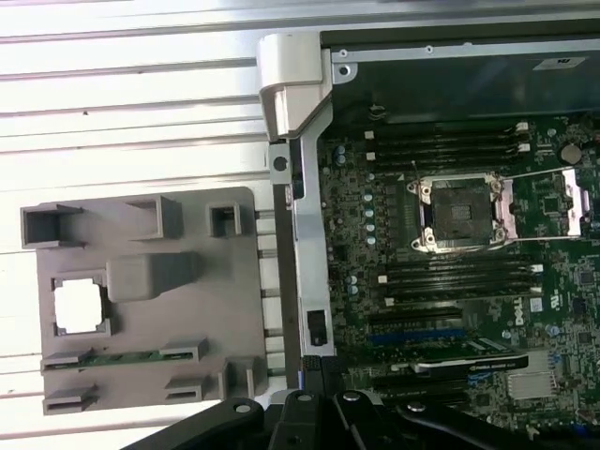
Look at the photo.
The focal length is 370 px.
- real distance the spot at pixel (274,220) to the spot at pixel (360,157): 10.5 cm
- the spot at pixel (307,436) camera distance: 8.9 cm
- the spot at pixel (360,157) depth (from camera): 35.8 cm
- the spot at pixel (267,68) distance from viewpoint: 21.4 cm
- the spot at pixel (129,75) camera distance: 38.2 cm
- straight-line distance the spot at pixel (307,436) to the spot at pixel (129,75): 40.1 cm
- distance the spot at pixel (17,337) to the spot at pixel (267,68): 36.5 cm
